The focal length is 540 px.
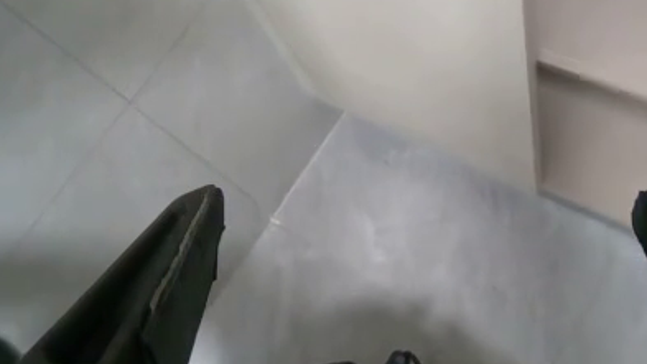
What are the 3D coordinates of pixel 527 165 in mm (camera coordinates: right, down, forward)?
(244, -20, 625)

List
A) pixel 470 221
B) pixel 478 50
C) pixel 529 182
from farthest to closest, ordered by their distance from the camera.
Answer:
pixel 470 221 → pixel 529 182 → pixel 478 50

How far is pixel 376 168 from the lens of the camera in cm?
97.7

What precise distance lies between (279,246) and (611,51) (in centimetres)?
67.2

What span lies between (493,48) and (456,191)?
46.8 centimetres

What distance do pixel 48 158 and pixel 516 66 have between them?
0.53 metres

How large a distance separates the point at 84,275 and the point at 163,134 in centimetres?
22.1

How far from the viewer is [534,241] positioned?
32.12 inches

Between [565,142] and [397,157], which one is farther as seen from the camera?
[397,157]

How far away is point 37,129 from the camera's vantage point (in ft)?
2.14

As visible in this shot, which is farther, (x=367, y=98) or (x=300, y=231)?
(x=300, y=231)

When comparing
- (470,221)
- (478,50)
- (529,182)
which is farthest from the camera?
(470,221)

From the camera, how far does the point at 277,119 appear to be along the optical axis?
0.93m

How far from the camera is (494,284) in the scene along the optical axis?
81.6cm

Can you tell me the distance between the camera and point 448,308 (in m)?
0.83

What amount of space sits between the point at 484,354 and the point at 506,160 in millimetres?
319

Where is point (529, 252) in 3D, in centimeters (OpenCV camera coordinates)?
(32.3, 11.1, 81.2)

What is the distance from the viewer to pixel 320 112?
99.4 cm

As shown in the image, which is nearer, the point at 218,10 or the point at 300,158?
the point at 218,10

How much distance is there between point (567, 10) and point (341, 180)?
55.2 centimetres

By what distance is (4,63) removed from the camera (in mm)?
600

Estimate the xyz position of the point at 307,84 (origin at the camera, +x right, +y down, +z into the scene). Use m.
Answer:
(-0.022, -0.155, 0.898)

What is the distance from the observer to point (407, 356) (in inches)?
29.96
